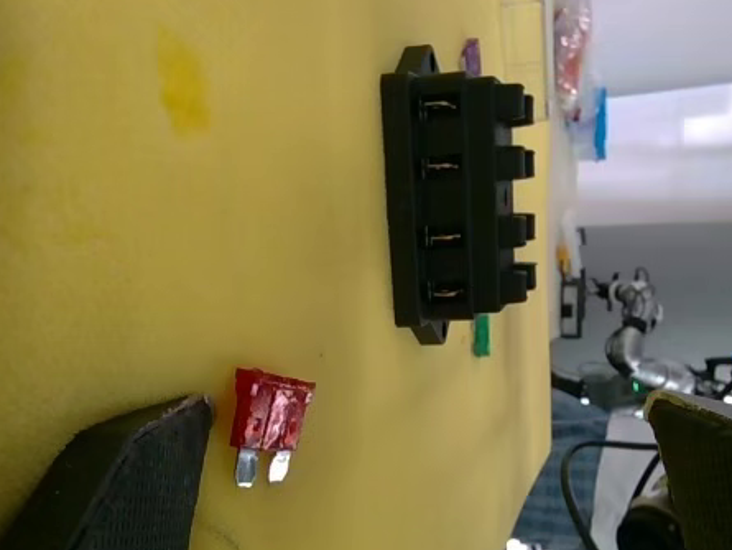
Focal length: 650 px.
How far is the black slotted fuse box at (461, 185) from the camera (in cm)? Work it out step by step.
Real span ≈ 6.3 cm
Opposite edges: (456, 73), (467, 320)
Span in pixels = √((467 - 456)² + (320 - 73)²) = 247 px
Depth = focal length × real span / span in pixels = 650 × 6.3 / 247 = 16.6 cm
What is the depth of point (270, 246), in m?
0.114
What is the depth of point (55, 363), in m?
0.072
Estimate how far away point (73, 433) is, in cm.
7.5
